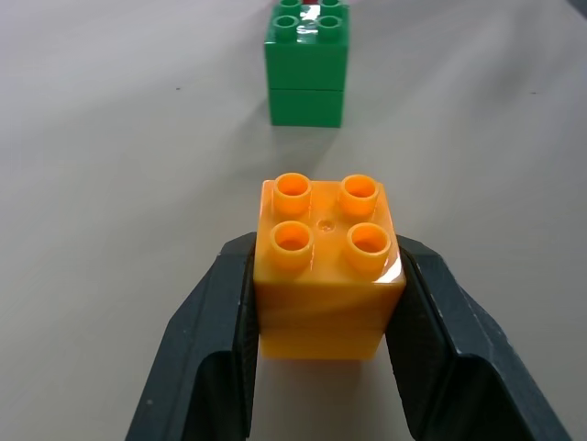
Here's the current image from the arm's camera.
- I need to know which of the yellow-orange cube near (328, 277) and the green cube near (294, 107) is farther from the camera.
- The green cube
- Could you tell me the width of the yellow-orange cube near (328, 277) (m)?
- 0.030 metres
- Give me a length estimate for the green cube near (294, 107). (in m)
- 0.031 metres
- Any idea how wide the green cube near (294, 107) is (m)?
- 0.016 metres
